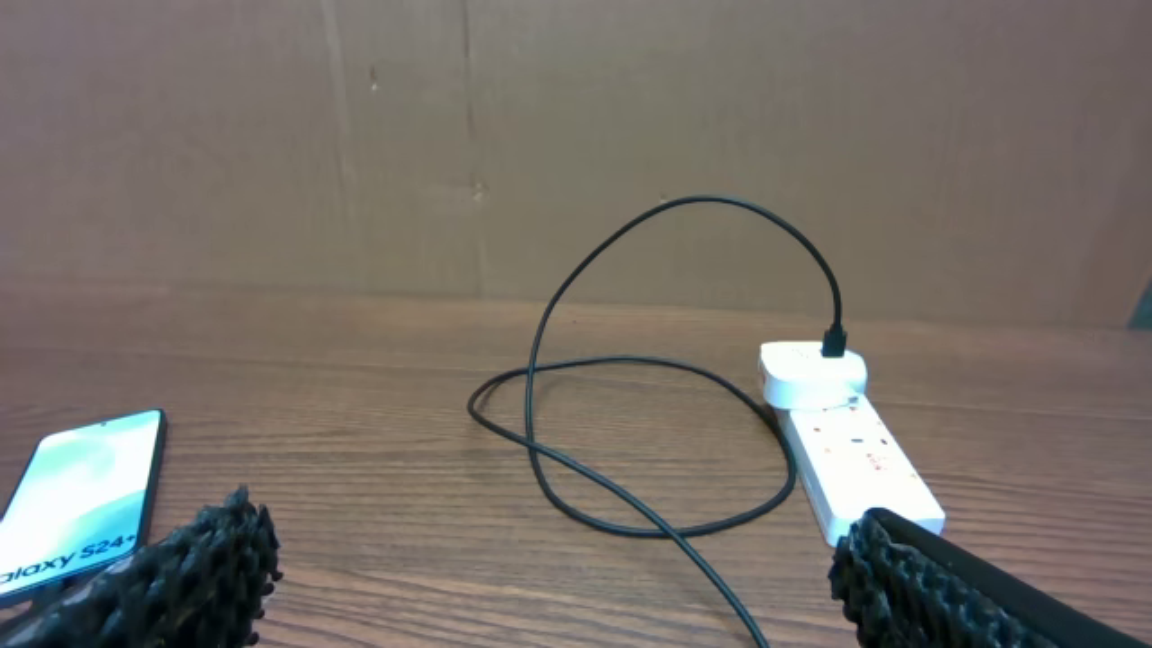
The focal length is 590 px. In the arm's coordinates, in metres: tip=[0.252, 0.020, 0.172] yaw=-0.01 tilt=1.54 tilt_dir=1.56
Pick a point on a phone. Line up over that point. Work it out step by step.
Phone: pixel (78, 515)
Where the gripper would land: below the picture
Gap right in the picture ≈ -0.291 m
Gap up in the picture ≈ 0.183 m
Picture right, in the arm's axes = (cos(yaw), sin(yaw)) = (cos(-0.01), sin(-0.01)) = (1.000, -0.010)
Picture up, in the arm's axes = (-sin(yaw), cos(yaw)) = (0.010, 1.000)
Move = gap right · picture right + gap up · picture up = -0.291 · (1.000, -0.010) + 0.183 · (0.010, 1.000) = (-0.289, 0.186) m
New position = tip + move = (0.252, 0.020) + (-0.289, 0.186) = (-0.037, 0.206) m
Distance to move = √((-0.289)² + 0.186²) = 0.344 m
Lined up before the move (within 0.02 m)? 0.344 ≥ 0.02, so no
